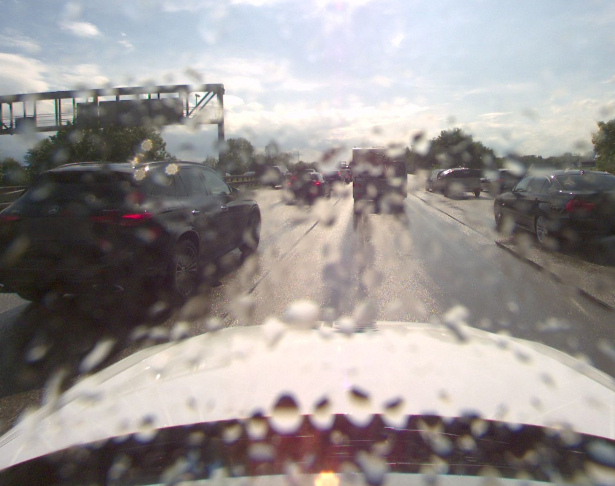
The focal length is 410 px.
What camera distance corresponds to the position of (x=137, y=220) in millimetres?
4163

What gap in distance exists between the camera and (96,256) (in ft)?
12.7

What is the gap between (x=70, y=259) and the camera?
3923mm

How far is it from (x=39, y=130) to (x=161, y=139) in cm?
2870

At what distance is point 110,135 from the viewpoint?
177 feet

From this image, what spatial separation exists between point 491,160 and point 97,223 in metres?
77.0

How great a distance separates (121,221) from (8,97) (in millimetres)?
37012

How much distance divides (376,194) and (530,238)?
786 cm

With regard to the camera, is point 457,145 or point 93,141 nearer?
point 93,141

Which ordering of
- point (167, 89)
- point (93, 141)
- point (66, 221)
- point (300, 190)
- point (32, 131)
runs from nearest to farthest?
point (66, 221) < point (300, 190) < point (167, 89) < point (32, 131) < point (93, 141)

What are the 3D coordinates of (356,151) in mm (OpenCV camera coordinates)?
(1937, -3559, 15690)

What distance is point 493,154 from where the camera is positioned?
2908 inches

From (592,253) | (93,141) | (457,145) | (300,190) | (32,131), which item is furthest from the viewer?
(457,145)

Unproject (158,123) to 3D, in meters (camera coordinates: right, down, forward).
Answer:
(-10.93, -8.69, 29.95)

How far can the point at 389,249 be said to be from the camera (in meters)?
7.58

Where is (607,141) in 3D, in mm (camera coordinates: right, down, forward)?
(22877, -7503, 28842)

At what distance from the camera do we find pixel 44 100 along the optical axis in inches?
1281

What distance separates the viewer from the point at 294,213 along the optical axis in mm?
14470

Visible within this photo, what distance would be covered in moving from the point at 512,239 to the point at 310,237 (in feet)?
14.0

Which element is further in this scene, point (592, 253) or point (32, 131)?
point (32, 131)

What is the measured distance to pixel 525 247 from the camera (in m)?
7.49

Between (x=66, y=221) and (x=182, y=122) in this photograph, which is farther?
(x=182, y=122)

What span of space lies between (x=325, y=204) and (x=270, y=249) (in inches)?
403
